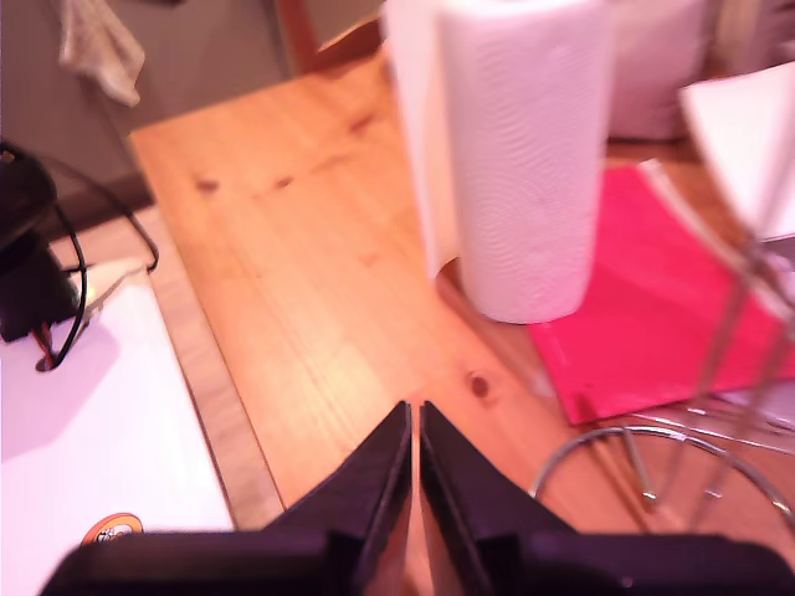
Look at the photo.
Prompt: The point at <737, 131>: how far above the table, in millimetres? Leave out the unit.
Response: 63

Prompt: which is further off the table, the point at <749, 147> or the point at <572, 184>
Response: point at <572, 184>

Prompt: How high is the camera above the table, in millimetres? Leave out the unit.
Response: 298

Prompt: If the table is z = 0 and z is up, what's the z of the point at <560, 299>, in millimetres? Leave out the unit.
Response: 20

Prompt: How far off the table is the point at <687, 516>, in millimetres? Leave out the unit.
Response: 0

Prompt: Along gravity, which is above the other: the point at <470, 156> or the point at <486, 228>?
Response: point at <470, 156>

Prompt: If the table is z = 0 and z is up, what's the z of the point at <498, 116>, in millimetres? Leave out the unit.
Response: 158

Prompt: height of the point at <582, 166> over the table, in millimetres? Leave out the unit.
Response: 120

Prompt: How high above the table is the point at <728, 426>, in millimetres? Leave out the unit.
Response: 0

